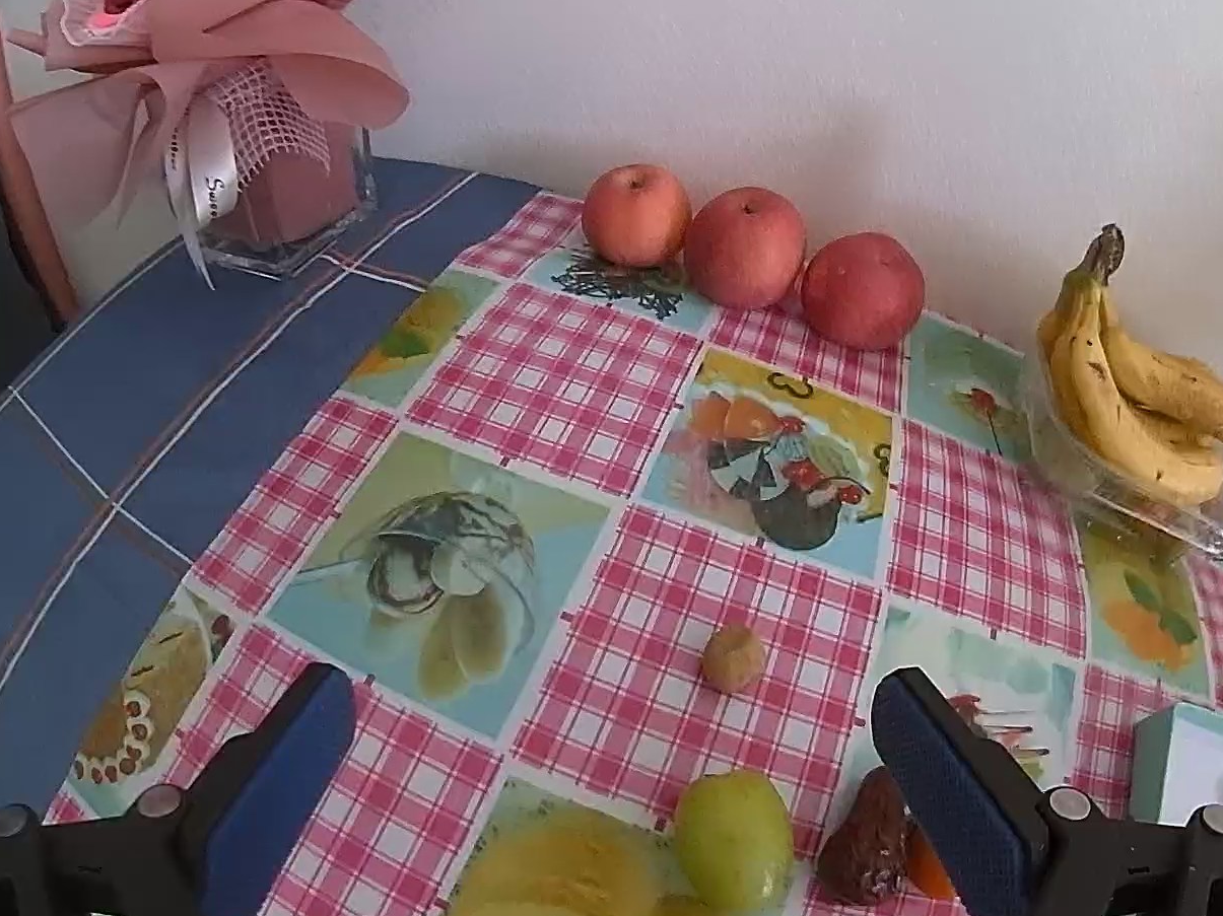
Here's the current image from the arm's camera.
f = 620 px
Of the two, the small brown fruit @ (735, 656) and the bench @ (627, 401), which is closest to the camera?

small brown fruit

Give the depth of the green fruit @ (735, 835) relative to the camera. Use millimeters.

170

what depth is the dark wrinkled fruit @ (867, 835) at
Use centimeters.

17.5

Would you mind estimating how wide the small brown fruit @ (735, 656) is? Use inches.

1.0

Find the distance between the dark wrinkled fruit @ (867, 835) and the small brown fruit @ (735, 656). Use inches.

3.3

